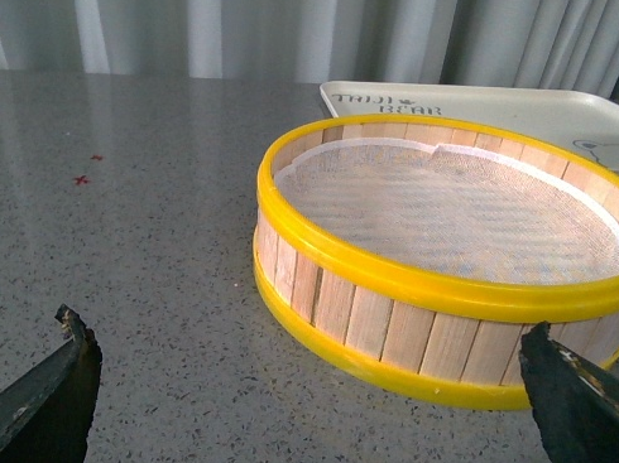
Query: Test item: indicate whether the basket at (426, 331) is located left or right of the gripper.
Result: right
Query: How far ahead along the tool axis is the basket at (426, 331) from the TCP in centimetres? Just the number.
Result: 9.1
